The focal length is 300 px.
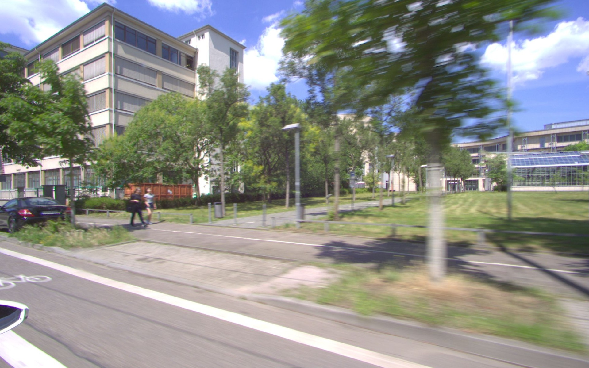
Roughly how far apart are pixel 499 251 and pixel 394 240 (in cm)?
240

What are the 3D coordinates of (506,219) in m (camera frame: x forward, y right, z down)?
(12.54, 8.82, 1.20)

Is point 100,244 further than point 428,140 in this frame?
Yes

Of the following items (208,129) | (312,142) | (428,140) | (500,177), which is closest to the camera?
(428,140)

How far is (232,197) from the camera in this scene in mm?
29097

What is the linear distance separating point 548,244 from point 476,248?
1.59m

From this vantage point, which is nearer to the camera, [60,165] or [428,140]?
[428,140]

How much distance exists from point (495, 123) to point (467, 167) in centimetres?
5405

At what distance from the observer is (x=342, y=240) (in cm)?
866

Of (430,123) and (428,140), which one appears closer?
(430,123)

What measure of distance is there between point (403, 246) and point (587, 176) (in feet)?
154

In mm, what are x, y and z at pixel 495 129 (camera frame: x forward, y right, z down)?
(3832, 2559, -738)

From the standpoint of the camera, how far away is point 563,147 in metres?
77.9

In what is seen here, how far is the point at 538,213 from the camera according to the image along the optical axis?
1459 centimetres

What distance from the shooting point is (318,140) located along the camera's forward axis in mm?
24804

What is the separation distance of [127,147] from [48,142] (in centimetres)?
1177

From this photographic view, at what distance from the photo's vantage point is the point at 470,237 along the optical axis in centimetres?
816

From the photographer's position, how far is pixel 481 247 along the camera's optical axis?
733 cm

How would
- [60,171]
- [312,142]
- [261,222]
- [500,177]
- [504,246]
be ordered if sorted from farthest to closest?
[500,177]
[60,171]
[312,142]
[261,222]
[504,246]

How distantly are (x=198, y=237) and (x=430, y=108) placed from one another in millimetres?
7822

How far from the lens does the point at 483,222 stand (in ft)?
37.5

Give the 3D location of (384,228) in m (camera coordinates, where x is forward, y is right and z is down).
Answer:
(9.90, 2.96, 1.22)

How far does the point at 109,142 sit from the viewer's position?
19.9m
